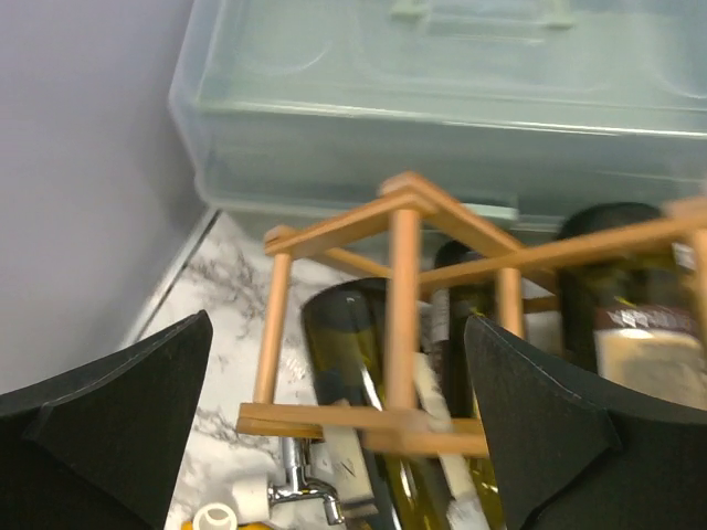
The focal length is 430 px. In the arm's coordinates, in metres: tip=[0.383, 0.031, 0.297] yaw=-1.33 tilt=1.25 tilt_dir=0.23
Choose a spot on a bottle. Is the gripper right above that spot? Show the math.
Bottle: pixel (354, 377)
Spot straight below the gripper: (339, 366)
Error right in the image ≈ 0.008 m
Error up in the image ≈ -0.005 m
Image right, in the arm's axes = (cos(yaw), sin(yaw)) = (cos(-1.33), sin(-1.33)) = (0.238, -0.971)
Image up, in the arm's axes = (-sin(yaw), cos(yaw)) = (0.971, 0.238)
Move = error right × image right + error up × image up = 0.008 × (0.238, -0.971) + (-0.005) × (0.971, 0.238) = (-0.003, -0.009) m
Target = tip + move = (0.383, 0.031) + (-0.003, -0.009) = (0.380, 0.022) m
Distance to move = √((-0.003)² + (-0.009)²) = 0.009 m
Lined up (within 0.02 m)? 0.009 < 0.02, so yes
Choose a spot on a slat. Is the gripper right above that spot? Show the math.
Slat: pixel (403, 277)
Spot straight below the gripper: (339, 366)
Error right in the image ≈ 0.030 m
Error up in the image ≈ 0.035 m
Image right, in the arm's axes = (cos(yaw), sin(yaw)) = (cos(-1.33), sin(-1.33)) = (0.238, -0.971)
Image up, in the arm's axes = (-sin(yaw), cos(yaw)) = (0.971, 0.238)
Move = error right × image right + error up × image up = 0.030 × (0.238, -0.971) + 0.035 × (0.971, 0.238) = (0.041, -0.021) m
Target = tip + move = (0.383, 0.031) + (0.041, -0.021) = (0.424, 0.010) m
Distance to move = √(0.041² + (-0.021)²) = 0.046 m
Lined up (within 0.02 m)? 0.046 ≥ 0.02, so no
